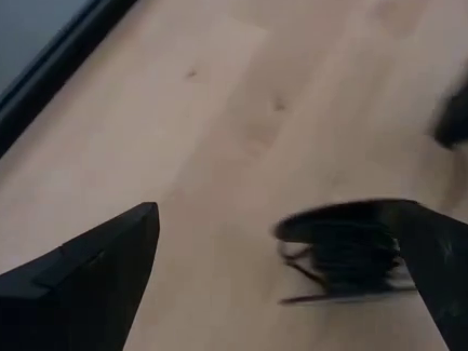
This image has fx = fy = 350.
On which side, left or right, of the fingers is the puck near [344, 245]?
Right

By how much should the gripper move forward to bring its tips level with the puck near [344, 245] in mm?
61 mm

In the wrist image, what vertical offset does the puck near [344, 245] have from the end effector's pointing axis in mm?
50 mm down

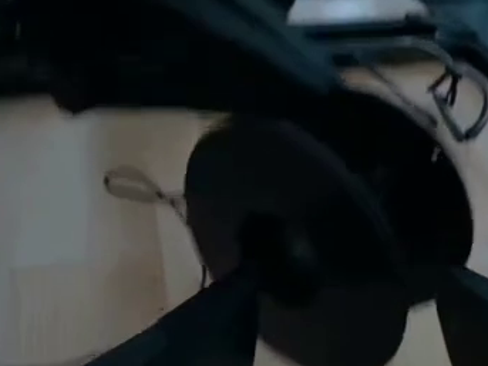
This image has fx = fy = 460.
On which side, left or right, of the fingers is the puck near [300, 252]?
Left

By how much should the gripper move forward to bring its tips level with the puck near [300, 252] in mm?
14 mm

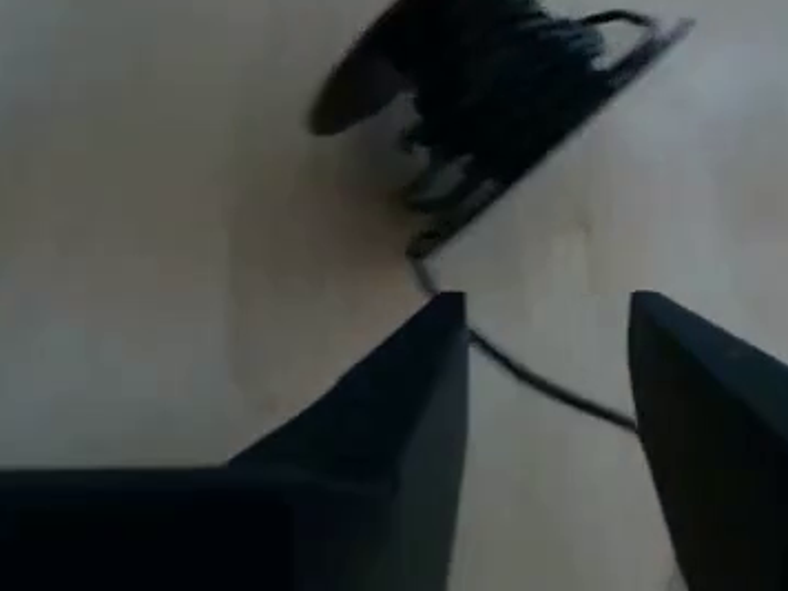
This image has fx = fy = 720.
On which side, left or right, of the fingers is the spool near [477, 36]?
Left

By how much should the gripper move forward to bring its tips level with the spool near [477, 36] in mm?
36 mm

